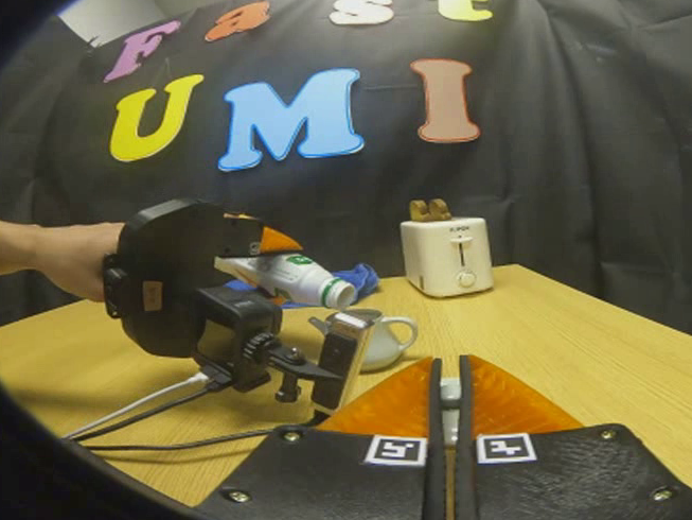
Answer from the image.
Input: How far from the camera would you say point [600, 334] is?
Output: 12.2 in
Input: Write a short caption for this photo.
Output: Handheld gripper holding a bottle over a table
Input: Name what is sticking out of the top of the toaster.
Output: Slices of bread
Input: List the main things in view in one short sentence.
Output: There is a wooden table, a white toaster with bread, a white bottle, a white pitcher, a blue cloth, two grippers, a person's arm and colourful letters on a black curtain.
